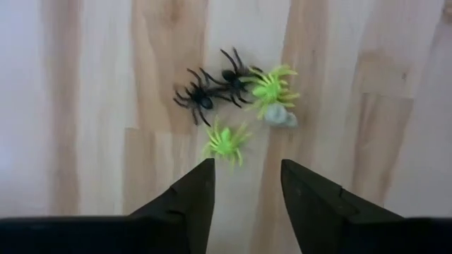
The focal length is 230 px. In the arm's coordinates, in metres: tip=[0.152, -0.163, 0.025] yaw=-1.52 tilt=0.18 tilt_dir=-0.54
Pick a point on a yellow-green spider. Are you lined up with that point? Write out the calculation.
Yellow-green spider: pixel (225, 142)
Spot straight below the gripper: (239, 149)
Error right in the image ≈ -0.009 m
Error up in the image ≈ 0.005 m
Image right, in the arm's axes = (cos(yaw), sin(yaw)) = (cos(-1.52), sin(-1.52)) = (0.051, -0.999)
Image up, in the arm's axes = (-sin(yaw), cos(yaw)) = (0.999, 0.051)
Move = error right × image right + error up × image up = -0.009 × (0.051, -0.999) + 0.005 × (0.999, 0.051) = (0.005, 0.009) m
Target = tip + move = (0.152, -0.163) + (0.005, 0.009) = (0.157, -0.154) m
Distance to move = √(0.005² + 0.009²) = 0.010 m
Lined up (within 0.02 m)? 0.010 < 0.02, so yes
